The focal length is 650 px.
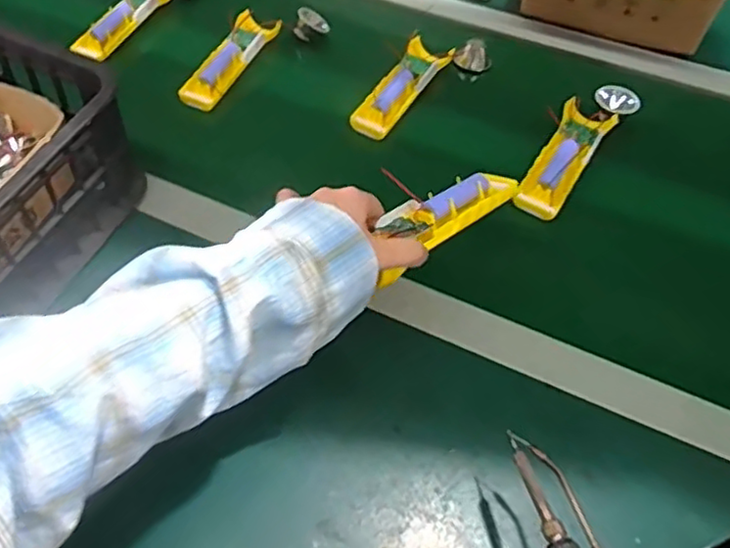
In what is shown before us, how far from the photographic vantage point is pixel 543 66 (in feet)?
2.52

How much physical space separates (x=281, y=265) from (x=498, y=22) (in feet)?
1.89

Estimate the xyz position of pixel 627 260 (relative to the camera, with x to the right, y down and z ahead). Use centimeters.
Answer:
(24.2, -1.6, 64.1)

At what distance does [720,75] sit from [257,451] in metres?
0.68

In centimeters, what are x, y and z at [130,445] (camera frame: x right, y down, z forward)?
(-12.6, 9.0, 34.8)

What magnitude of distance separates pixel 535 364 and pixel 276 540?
23.9cm

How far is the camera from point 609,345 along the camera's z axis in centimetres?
60.4

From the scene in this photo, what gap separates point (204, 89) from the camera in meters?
0.69

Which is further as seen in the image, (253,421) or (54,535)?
(253,421)

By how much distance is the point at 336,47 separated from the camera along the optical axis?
812 millimetres

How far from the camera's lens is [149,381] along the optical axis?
13.25 inches

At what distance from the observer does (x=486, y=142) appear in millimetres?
707

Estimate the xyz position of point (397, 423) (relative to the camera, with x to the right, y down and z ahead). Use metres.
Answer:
(0.022, 0.110, 0.515)

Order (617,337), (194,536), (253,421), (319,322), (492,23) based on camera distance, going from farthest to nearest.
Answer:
(492,23), (617,337), (253,421), (194,536), (319,322)

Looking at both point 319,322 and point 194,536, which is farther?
point 194,536

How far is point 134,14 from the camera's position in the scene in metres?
0.75

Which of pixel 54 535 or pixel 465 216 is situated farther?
pixel 465 216

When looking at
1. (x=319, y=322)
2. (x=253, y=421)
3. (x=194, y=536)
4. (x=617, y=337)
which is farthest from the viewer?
(x=617, y=337)

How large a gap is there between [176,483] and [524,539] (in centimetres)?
24.7

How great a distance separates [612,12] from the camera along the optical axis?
79.3cm

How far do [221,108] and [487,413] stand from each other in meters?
0.46

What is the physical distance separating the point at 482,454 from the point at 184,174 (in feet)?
1.38

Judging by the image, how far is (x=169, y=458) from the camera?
1.634 ft
